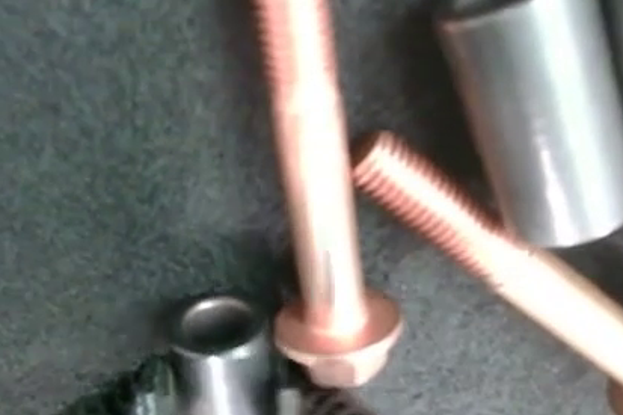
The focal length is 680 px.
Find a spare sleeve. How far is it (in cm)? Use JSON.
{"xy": [531, 103], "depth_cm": 8.4}
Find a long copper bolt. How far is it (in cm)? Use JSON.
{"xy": [308, 139], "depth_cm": 9.6}
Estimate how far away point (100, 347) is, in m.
0.13
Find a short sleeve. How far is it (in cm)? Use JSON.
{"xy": [228, 397], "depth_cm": 11.7}
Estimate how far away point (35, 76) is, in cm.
10.3
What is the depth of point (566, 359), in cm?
12.8
